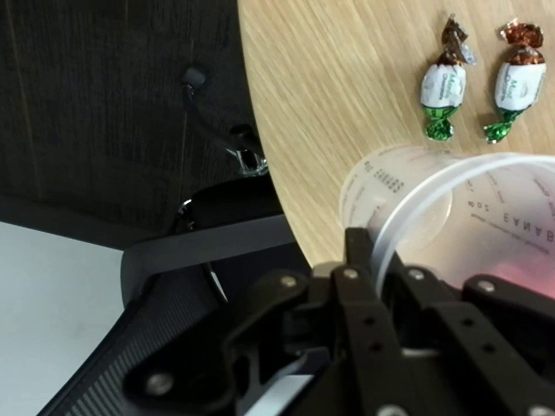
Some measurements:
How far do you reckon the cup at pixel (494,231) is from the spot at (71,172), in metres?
Approximately 1.280 m.

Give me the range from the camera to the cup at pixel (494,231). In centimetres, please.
Approximately 19.8 cm.

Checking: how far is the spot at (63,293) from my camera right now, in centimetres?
Approximately 112.5 cm.

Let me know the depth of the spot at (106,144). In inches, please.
Approximately 46.6 in.

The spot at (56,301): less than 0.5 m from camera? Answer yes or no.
No.

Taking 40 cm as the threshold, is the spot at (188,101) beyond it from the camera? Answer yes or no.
Yes.

